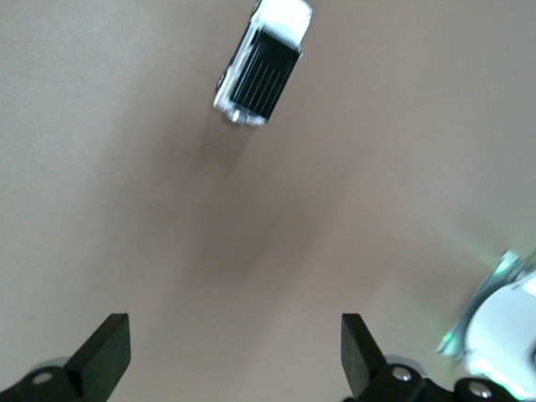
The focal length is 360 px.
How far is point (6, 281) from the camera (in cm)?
33.9
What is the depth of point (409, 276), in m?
0.509
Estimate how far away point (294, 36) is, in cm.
34.5
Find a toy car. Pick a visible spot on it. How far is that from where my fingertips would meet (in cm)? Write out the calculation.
Where the fingertips would meet: at (236, 319), depth ≈ 16.4 cm
Toy car: at (251, 85), depth ≈ 34.0 cm
Ahead = object depth - fingertip depth = 34.0 - 16.4 = 17.6 cm
Right of the fingertips ≈ 0.3 cm
Down from the fingertips ≈ -15.4 cm
Total distance = √(ahead² + right² + down²) = √(17.6² + 0.3² + (-15.4)²) = 23.4 cm
